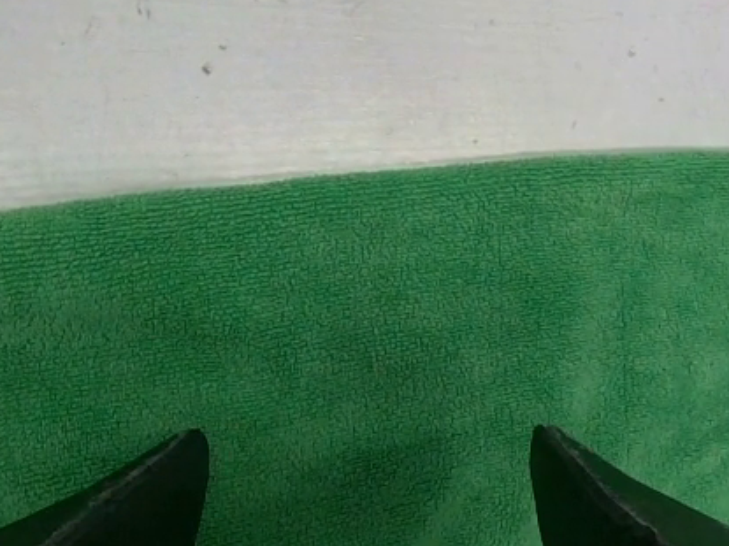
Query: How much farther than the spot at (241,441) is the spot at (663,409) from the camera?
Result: Approximately 1.0 inches.
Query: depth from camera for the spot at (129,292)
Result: Approximately 6.1 inches.
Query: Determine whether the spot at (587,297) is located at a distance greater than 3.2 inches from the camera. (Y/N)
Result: Y.
